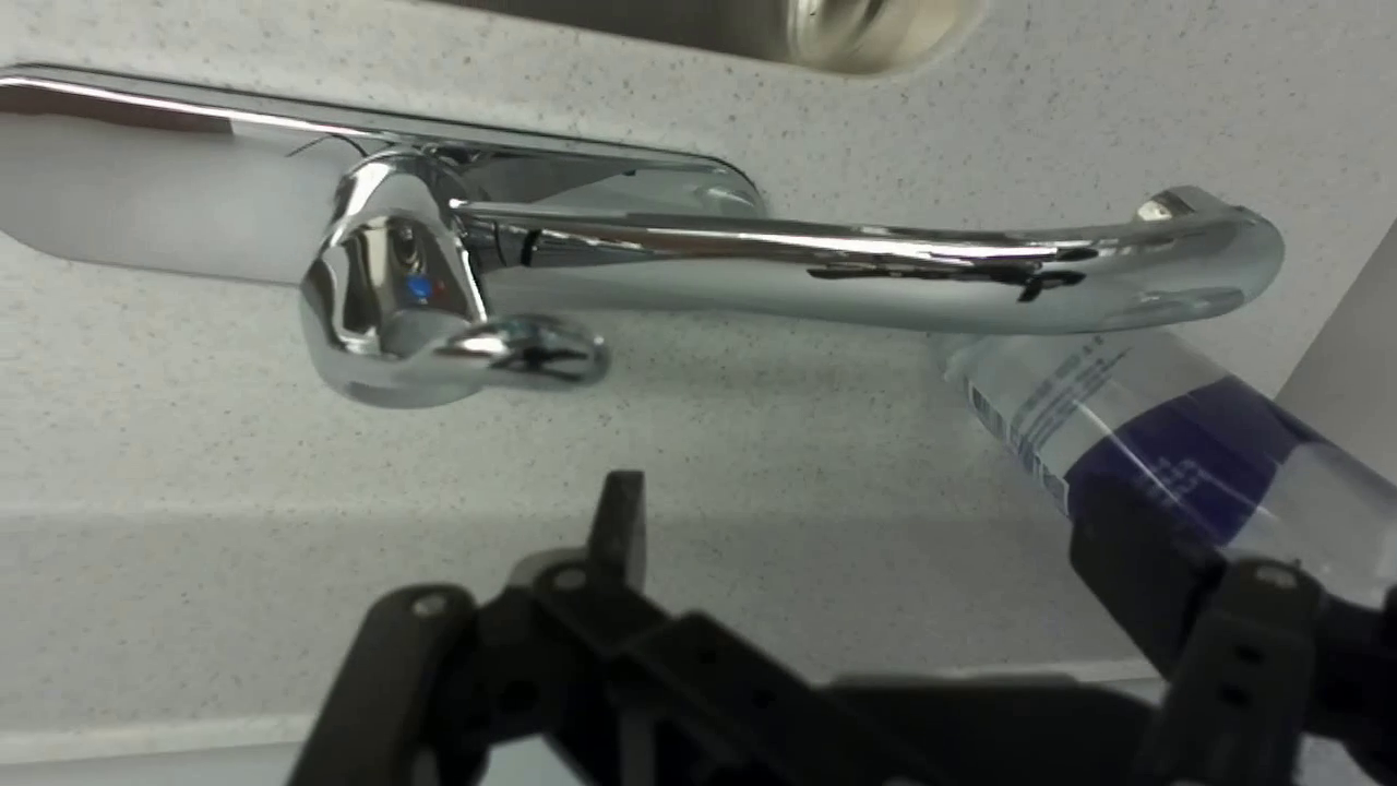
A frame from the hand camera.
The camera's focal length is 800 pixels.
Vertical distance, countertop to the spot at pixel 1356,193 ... 0.000 meters
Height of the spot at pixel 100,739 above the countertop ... 0.098 meters
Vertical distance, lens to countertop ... 0.284 meters
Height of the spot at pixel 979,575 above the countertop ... 0.045 meters
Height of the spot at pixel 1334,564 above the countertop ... 0.169 meters
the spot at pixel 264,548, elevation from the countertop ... 0.020 meters
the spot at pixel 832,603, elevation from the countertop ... 0.058 meters
